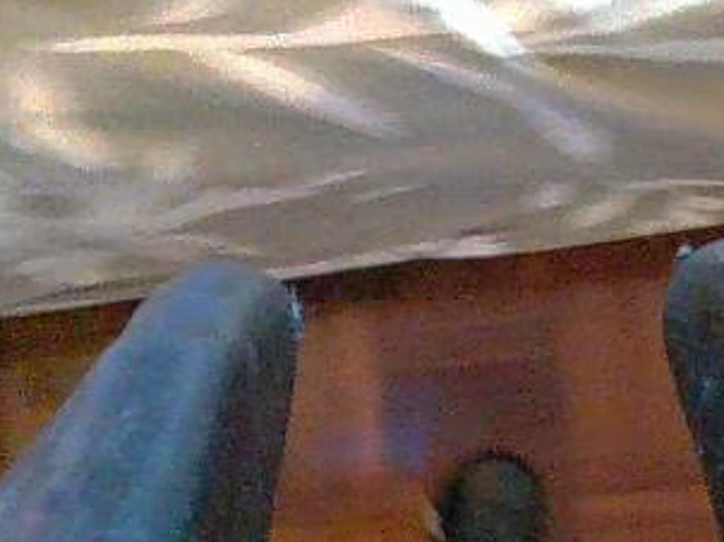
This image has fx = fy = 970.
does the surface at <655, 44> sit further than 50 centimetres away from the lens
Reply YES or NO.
NO
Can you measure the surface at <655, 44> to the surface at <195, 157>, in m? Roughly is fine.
About 0.17 metres
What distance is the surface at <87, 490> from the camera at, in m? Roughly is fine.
About 0.06 metres
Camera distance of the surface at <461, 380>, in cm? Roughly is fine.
About 68 centimetres
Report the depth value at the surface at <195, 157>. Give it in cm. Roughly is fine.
About 37 centimetres
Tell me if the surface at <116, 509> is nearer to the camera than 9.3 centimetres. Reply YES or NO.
YES
